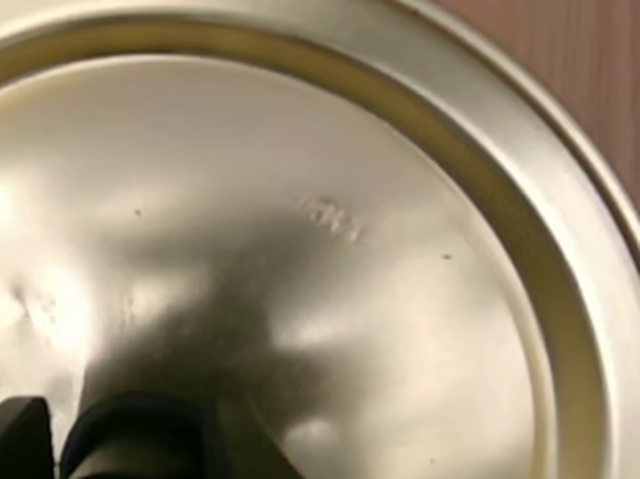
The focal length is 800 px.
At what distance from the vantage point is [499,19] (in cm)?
20.8

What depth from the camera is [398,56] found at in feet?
0.475

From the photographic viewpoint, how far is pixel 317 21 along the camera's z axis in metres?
0.143

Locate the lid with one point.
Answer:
[200,227]

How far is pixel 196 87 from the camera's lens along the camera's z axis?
146 millimetres
